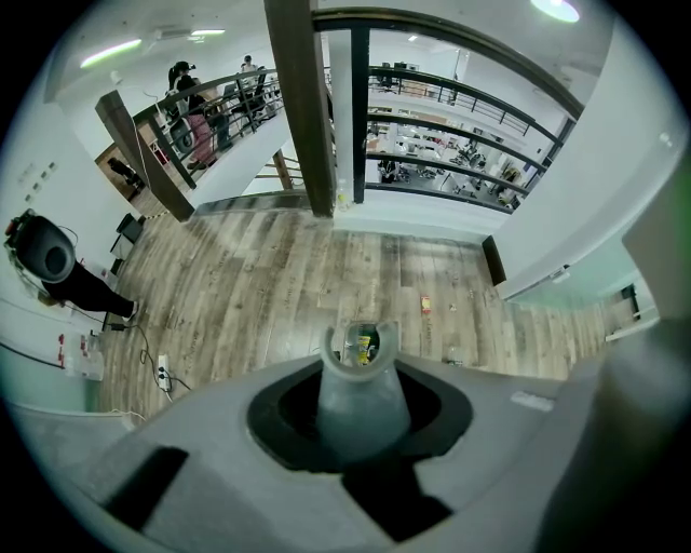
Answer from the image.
estimated 3D distance, point (x=451, y=174) to point (x=254, y=327): 727 centimetres
nearer the camera, point (x=287, y=166) or point (x=254, y=327): point (x=254, y=327)
point (x=295, y=160)–point (x=230, y=152) distance: 242 centimetres
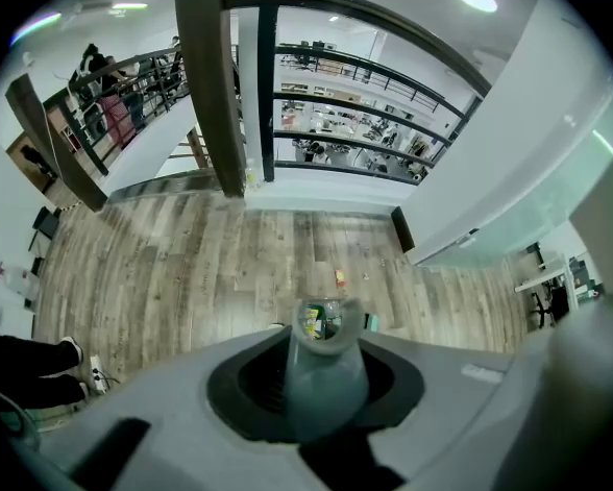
estimated 3D distance, point (x=205, y=177) to point (x=167, y=221): 45 centimetres
nearer the camera, point (x=382, y=296) or point (x=376, y=158): point (x=382, y=296)
point (x=423, y=292)–point (x=358, y=249) distance: 55 centimetres
